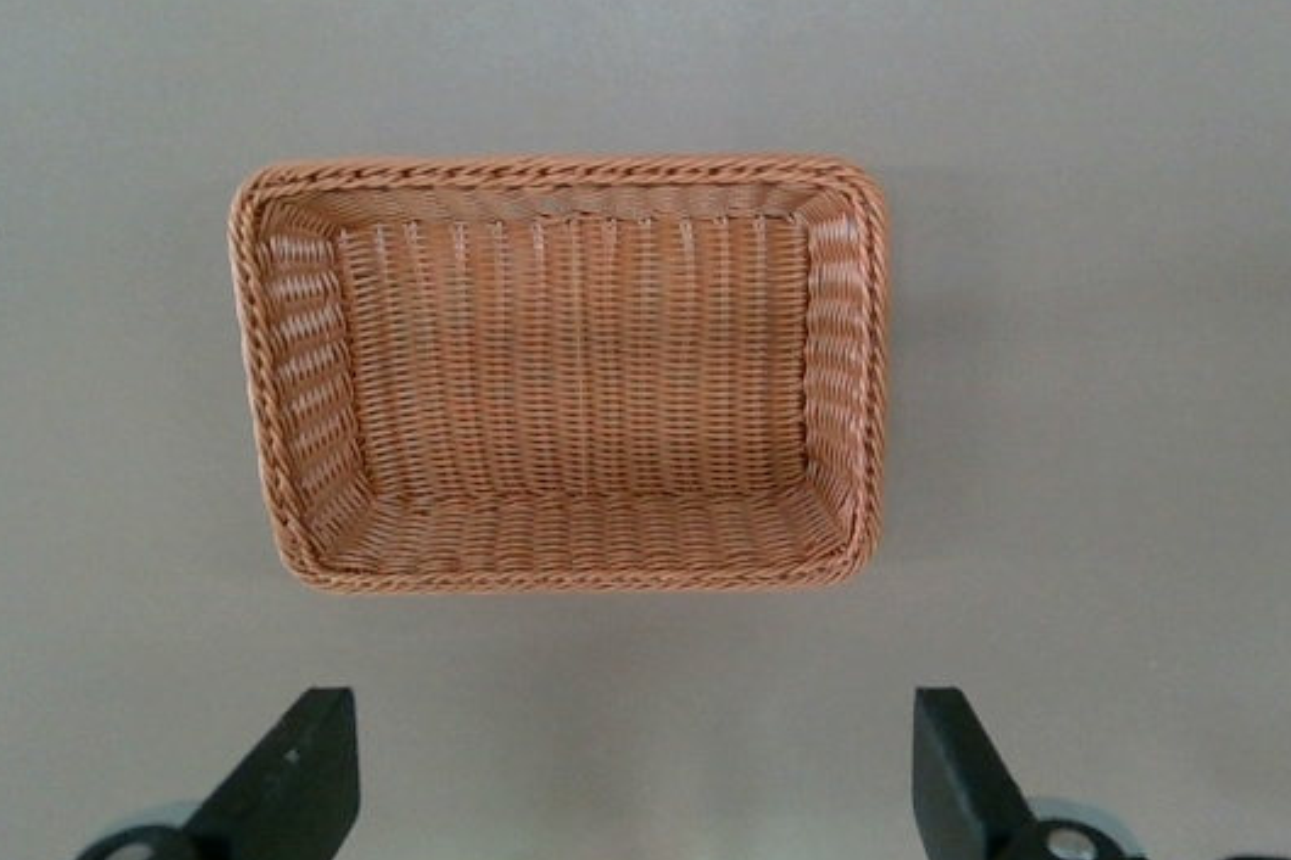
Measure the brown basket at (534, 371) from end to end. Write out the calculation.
Actual span ≈ 33.7 cm
Edge pixels: (250, 377), (884, 371)
Span in the image = √((884 − 250)² + (377 − 371)²) = 634 px
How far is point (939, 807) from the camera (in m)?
0.133
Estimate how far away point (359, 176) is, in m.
0.480
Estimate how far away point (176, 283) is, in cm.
55.1
